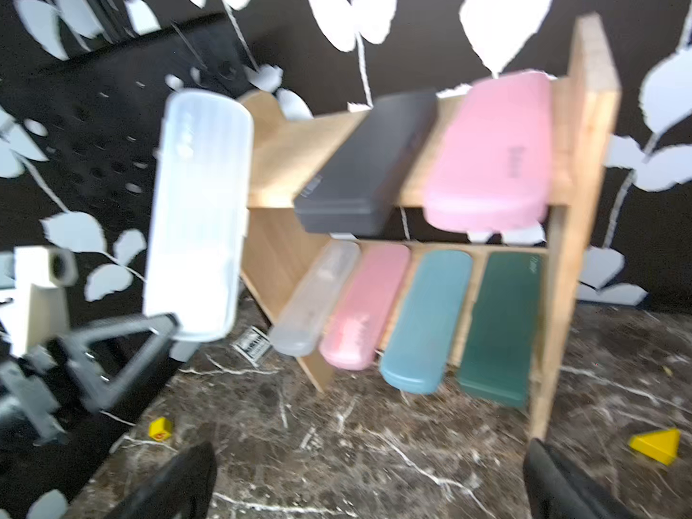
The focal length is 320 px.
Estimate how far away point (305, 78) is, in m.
0.57
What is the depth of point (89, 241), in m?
0.66
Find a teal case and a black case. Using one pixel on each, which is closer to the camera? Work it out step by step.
Teal case: pixel (412, 368), depth ~ 36.7 cm
Black case: pixel (348, 197), depth ~ 21.3 cm
Comparison: 21.3 < 36.7
Closer: black case
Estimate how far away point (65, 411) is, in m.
0.23
